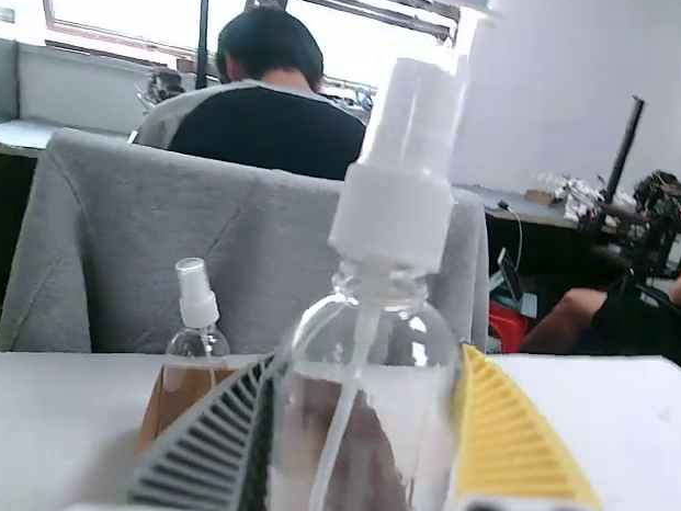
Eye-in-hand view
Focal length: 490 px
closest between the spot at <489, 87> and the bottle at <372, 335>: bottle at <372, 335>
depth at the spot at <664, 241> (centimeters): 149
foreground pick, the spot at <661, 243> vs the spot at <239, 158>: spot at <239, 158>
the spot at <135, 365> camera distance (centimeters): 46
